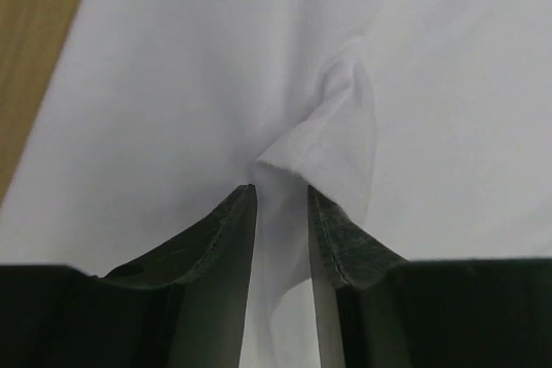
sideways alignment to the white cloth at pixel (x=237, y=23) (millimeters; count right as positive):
-15
